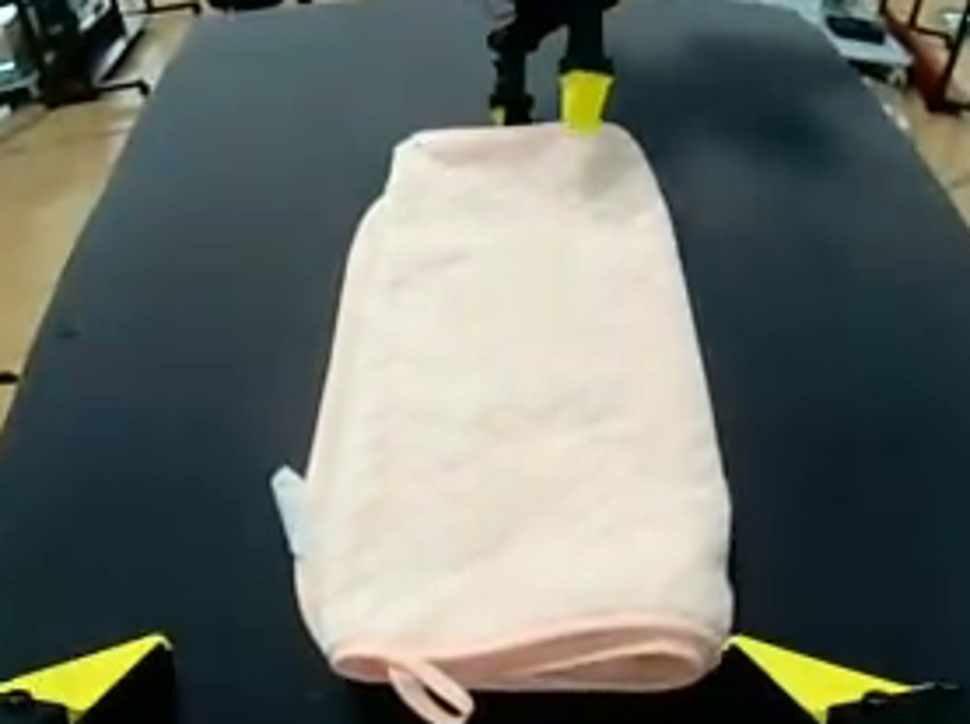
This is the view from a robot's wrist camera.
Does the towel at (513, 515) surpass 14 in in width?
no
